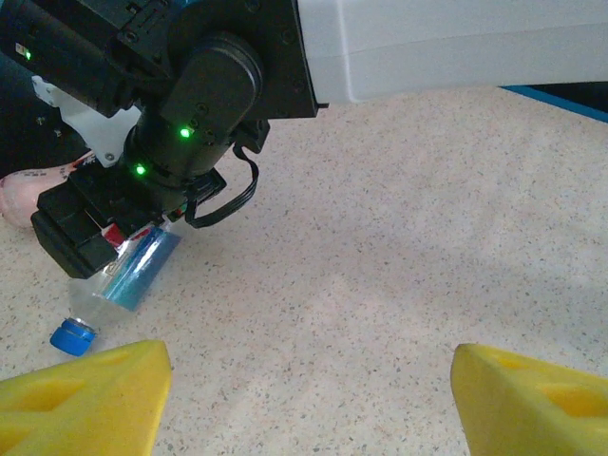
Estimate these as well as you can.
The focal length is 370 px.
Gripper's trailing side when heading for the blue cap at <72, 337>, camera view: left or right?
right

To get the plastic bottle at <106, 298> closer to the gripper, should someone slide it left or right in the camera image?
right

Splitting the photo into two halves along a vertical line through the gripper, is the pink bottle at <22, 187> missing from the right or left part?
right

